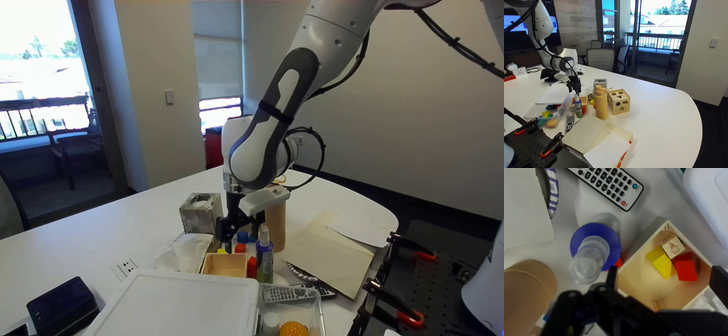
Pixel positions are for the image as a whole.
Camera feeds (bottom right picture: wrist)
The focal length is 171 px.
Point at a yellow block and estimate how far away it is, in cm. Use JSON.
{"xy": [664, 264], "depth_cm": 30.0}
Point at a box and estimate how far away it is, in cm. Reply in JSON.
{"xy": [653, 284], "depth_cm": 33.5}
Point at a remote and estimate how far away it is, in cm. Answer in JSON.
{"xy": [611, 186], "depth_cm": 25.3}
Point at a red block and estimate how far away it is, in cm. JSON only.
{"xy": [687, 268], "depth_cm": 29.5}
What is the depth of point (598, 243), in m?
0.14
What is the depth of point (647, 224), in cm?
30.1
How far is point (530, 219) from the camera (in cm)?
24.2
